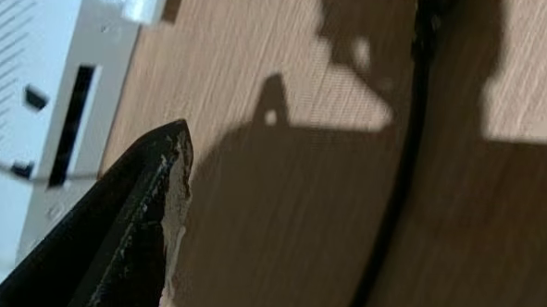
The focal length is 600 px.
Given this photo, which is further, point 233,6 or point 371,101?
point 233,6

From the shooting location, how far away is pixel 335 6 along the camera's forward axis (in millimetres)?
217

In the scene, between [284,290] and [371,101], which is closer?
[371,101]

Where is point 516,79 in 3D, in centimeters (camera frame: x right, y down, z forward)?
(7.8, -2.4, 18.2)

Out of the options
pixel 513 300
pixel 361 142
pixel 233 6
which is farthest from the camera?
pixel 233 6

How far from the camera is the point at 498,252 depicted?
0.191 meters

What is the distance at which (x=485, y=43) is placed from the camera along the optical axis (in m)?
0.187

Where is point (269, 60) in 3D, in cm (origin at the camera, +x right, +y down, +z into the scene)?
(0.0, -3.6, 23.6)

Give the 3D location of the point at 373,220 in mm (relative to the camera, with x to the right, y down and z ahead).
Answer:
(37, 24, 214)

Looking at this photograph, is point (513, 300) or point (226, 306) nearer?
point (513, 300)

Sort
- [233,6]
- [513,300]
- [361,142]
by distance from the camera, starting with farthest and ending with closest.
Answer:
[233,6] → [361,142] → [513,300]

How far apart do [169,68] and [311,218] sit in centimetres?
9.1

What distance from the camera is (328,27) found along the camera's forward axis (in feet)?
0.721

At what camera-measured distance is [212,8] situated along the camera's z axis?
9.84 inches

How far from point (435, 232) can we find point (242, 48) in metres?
0.105

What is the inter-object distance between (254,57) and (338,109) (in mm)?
43

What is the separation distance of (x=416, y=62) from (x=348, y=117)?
34 millimetres

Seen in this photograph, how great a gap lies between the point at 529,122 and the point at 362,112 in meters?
0.059

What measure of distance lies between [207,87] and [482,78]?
0.115 meters

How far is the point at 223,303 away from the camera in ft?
0.851

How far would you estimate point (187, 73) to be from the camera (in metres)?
0.260

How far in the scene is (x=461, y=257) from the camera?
0.650ft

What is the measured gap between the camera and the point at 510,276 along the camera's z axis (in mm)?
189
